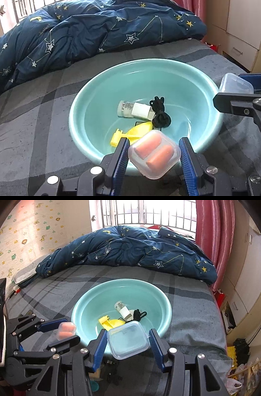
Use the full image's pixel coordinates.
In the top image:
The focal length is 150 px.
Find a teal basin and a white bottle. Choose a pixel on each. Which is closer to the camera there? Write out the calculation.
Teal basin: pixel (82, 129), depth ≈ 23.0 cm
White bottle: pixel (135, 109), depth ≈ 32.3 cm
Comparison: 23.0 < 32.3
Closer to the camera: teal basin
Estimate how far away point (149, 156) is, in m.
0.106
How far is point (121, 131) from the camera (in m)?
0.307
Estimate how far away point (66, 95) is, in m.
0.408
